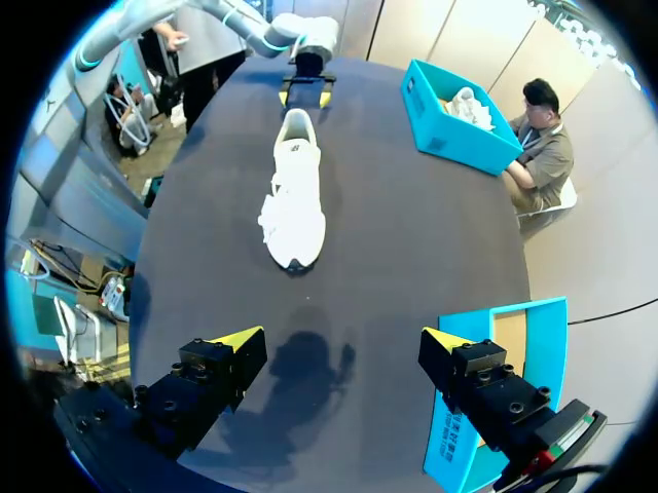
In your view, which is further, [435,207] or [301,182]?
[435,207]

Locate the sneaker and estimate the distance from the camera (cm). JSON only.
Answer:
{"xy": [293, 196], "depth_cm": 32.0}

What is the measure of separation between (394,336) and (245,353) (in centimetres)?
31.4

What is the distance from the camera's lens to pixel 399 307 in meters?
0.370

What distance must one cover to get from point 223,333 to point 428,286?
383 mm

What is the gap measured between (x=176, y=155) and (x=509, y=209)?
952mm

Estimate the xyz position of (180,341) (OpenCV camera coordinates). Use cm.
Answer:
(-30.0, 16.3, 28.8)

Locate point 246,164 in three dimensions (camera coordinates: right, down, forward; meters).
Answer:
(-0.215, -0.193, 0.415)

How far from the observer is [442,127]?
409mm

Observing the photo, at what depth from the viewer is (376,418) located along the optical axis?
301 mm

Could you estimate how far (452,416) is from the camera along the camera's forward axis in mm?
253

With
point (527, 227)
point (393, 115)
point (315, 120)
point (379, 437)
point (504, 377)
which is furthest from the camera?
point (527, 227)

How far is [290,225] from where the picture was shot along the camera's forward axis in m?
0.313

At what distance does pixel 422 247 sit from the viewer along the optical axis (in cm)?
41.3

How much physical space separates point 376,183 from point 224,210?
32.0cm

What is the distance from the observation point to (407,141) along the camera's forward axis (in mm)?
505

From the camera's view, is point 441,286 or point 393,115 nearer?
point 441,286

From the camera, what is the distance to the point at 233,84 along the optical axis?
51.6cm
